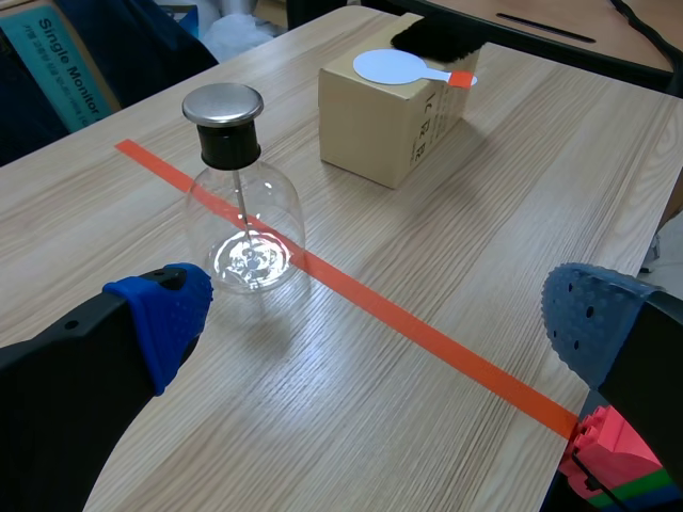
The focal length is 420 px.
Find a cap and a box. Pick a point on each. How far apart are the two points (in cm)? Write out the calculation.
Cap: pixel (224, 109), depth ≈ 25.1 cm
Box: pixel (380, 128), depth ≈ 39.7 cm
Gap across the image ≈ 11.1 cm
Depth gap = 39.7 - 25.1 = 14.6 cm
Straight-line distance = sqrt(gap across the image^2 + depth gap^2) = sqrt(11.1^2 + 14.6^2) = 18.3 cm
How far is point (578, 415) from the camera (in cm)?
28.8
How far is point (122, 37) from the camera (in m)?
0.558
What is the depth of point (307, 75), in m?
0.579
